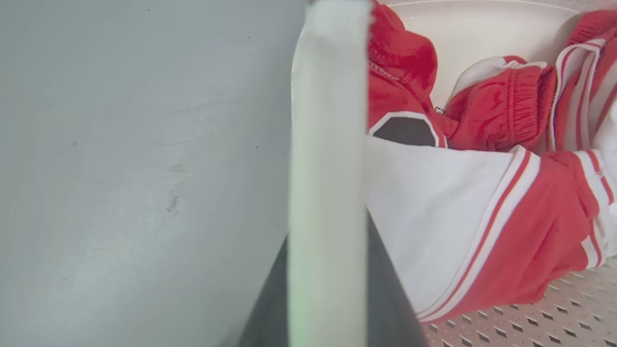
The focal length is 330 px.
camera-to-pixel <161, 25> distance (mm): 367
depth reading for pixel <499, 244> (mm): 192
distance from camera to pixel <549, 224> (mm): 197
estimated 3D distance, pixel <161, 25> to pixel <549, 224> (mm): 403
